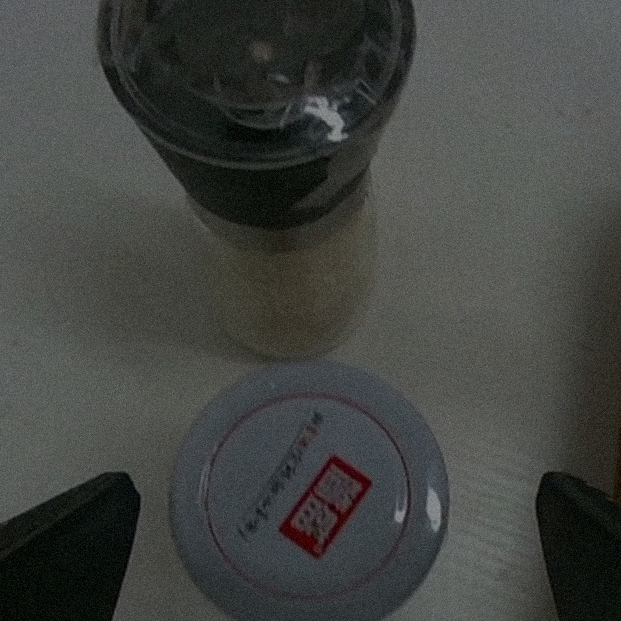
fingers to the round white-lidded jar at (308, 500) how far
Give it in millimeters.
8 millimeters
